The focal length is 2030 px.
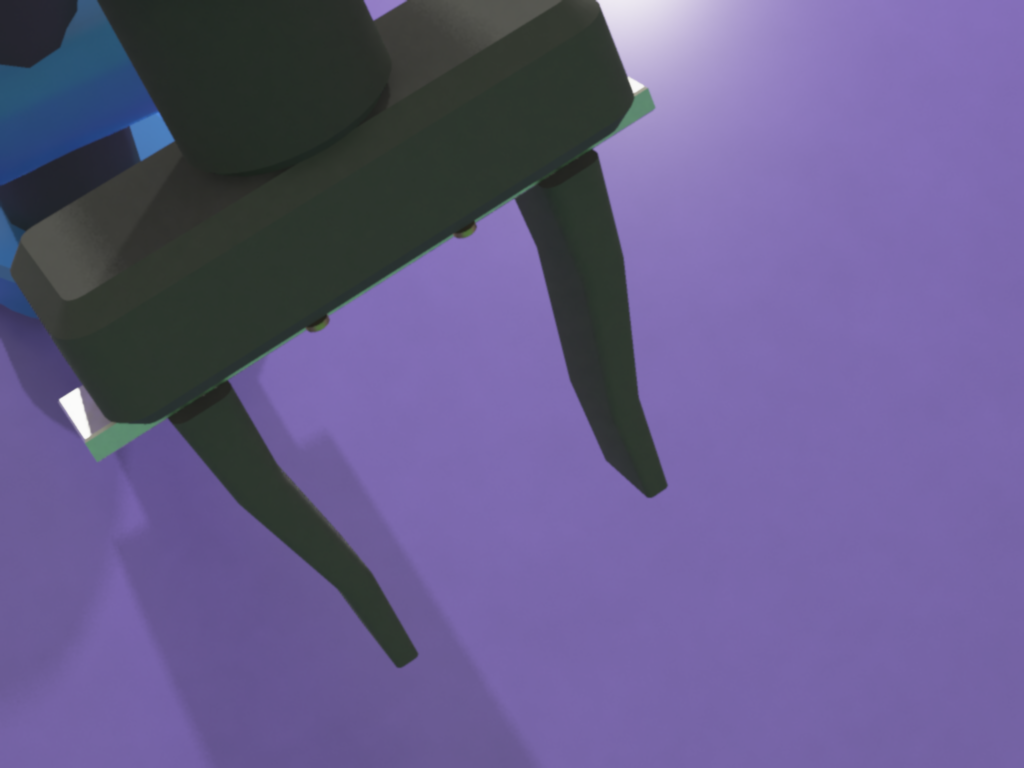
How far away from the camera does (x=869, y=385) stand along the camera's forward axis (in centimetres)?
89.8

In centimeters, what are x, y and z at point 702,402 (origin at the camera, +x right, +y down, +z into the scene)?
(8.4, 0.8, 89.8)

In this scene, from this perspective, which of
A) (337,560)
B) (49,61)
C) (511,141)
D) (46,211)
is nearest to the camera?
(511,141)

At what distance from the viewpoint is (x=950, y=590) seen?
0.842 meters

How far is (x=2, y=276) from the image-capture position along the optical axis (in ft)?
3.000

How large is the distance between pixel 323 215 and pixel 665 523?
0.513 m

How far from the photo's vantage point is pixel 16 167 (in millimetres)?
853

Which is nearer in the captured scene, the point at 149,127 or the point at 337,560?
the point at 337,560

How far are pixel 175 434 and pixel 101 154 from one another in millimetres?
128

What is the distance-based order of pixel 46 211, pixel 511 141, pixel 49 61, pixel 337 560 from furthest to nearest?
pixel 46 211, pixel 49 61, pixel 337 560, pixel 511 141

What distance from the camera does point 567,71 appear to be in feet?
1.253

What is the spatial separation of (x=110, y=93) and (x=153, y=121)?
10.7 centimetres

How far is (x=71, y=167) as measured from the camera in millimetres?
883

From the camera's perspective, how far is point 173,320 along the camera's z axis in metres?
0.366

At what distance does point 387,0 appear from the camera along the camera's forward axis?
1038 millimetres

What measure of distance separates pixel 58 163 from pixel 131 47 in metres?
0.535

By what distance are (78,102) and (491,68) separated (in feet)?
1.647

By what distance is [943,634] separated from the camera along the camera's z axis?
2.727 feet

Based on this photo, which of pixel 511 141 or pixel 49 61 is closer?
pixel 511 141

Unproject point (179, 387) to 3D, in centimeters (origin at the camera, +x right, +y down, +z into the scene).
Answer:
(-6.1, 0.1, 37.2)

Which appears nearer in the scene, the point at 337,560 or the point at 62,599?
the point at 337,560

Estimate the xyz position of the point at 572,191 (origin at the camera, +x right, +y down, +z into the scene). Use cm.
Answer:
(1.2, -3.8, 40.5)

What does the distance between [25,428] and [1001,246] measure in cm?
45.3
